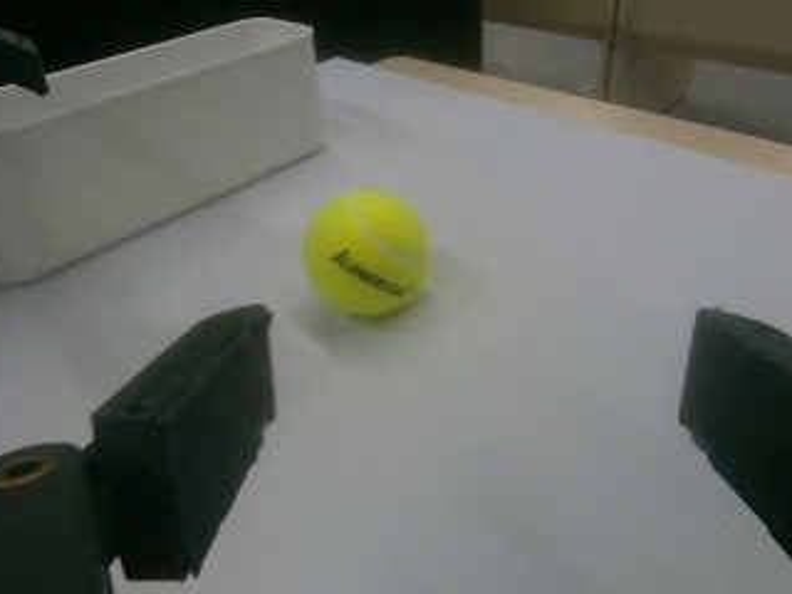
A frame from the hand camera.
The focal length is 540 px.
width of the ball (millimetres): 64
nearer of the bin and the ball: ball
